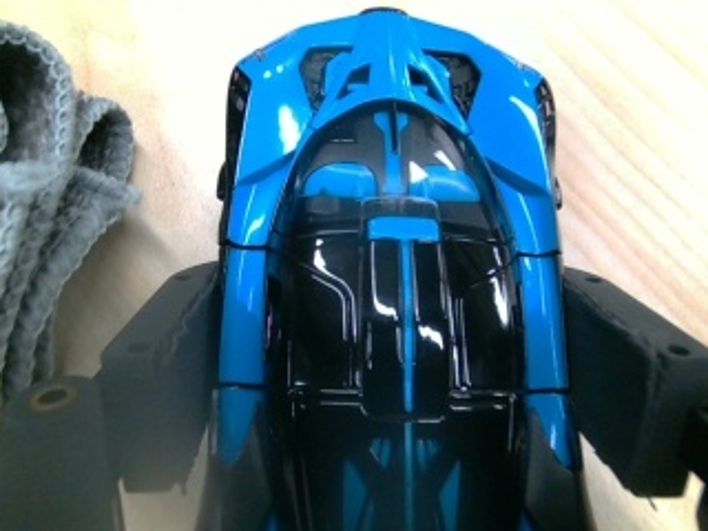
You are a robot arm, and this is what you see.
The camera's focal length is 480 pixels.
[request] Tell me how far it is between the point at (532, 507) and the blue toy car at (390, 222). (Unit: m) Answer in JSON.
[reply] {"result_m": 0.045}
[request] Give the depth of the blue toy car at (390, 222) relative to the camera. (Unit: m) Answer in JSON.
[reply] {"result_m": 0.075}
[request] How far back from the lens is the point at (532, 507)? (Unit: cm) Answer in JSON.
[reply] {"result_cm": 6.8}
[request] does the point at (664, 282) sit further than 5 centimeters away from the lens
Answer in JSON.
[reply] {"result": true}
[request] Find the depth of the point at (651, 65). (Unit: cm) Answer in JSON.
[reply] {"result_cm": 13.0}
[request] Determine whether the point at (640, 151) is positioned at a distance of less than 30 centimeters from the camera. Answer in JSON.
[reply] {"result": true}
